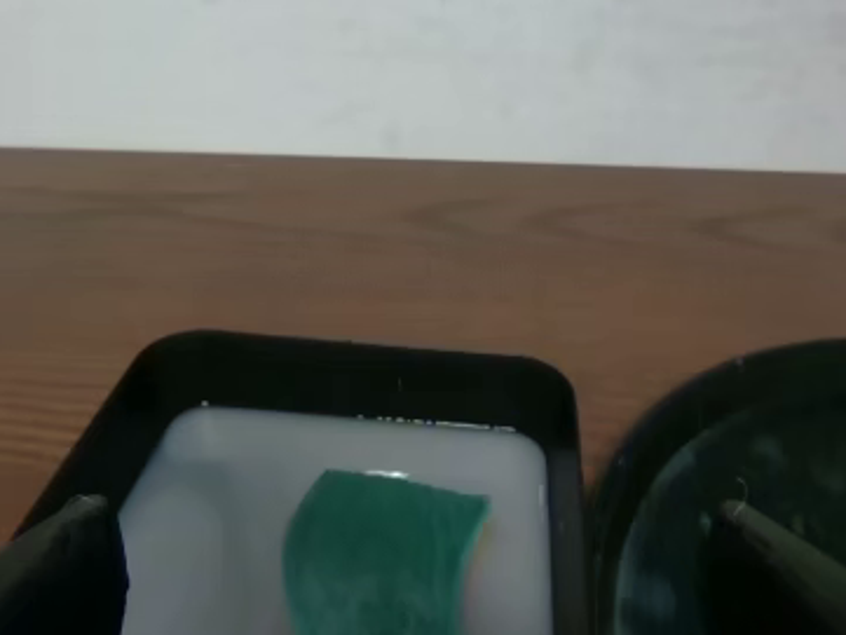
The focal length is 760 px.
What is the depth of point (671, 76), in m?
0.56
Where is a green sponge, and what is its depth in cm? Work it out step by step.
Position in the image: (385, 530)
Edge pixels: (284, 581), (460, 581)
Size in the image = 460 - 284 = 176 px
Physical size ~ 5.6 cm
Distance = focal length * physical size / size in the image = 760 * 5.6 / 176 = 24.2 cm
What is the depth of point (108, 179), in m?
0.57
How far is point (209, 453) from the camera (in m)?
0.33
